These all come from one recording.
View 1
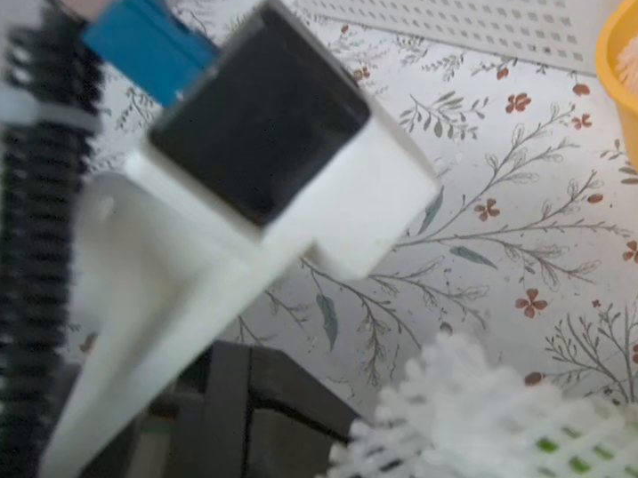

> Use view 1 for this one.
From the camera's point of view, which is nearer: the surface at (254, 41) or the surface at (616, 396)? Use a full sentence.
The nearer to the camera, of the surface at (254, 41) and the surface at (616, 396), is the surface at (254, 41).
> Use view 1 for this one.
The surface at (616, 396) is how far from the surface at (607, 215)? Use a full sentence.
The real-world distance between the surface at (607, 215) and the surface at (616, 396) is approximately 9.1 centimetres.
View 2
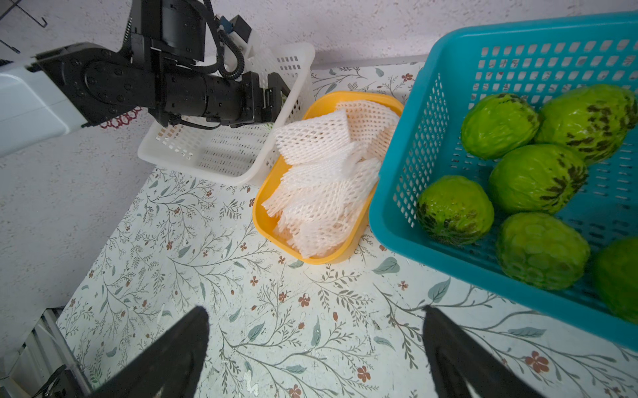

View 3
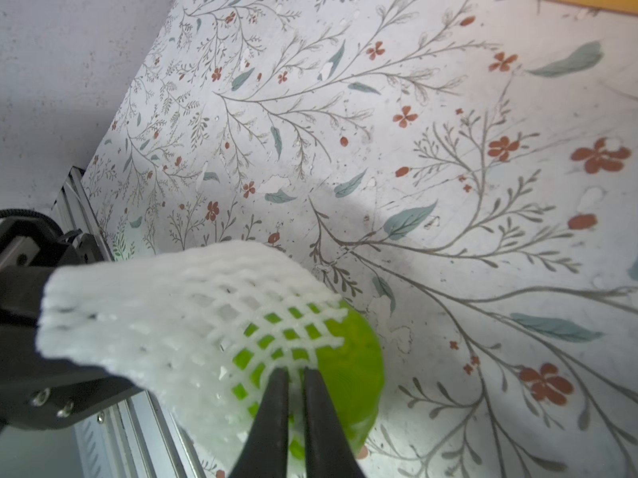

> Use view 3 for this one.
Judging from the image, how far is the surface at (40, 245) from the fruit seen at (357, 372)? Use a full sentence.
The fruit seen at (357, 372) lies at a distance from the surface at (40, 245) of about 16.2 centimetres.
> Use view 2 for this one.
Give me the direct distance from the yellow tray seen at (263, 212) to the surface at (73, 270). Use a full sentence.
The 3D distance between the yellow tray seen at (263, 212) and the surface at (73, 270) comes to 62.0 centimetres.
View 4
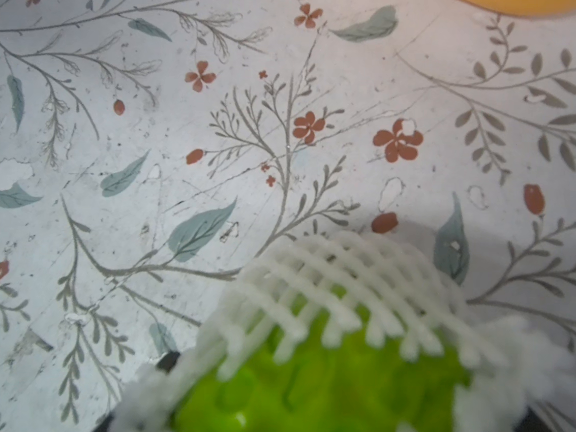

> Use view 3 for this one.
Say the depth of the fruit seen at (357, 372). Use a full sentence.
The fruit seen at (357, 372) appears at a camera distance of 10.4 centimetres.
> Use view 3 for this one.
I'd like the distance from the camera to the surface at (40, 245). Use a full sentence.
From where the picture was taken, the surface at (40, 245) is about 12.3 centimetres away.
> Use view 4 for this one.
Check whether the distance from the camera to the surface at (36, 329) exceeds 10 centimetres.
yes
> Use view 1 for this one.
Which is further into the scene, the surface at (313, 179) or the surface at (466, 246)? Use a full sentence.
Of the two, the surface at (313, 179) and the surface at (466, 246), the farther is the surface at (466, 246).
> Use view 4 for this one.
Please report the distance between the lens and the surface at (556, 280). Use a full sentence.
The depth of the surface at (556, 280) is 10.1 centimetres.
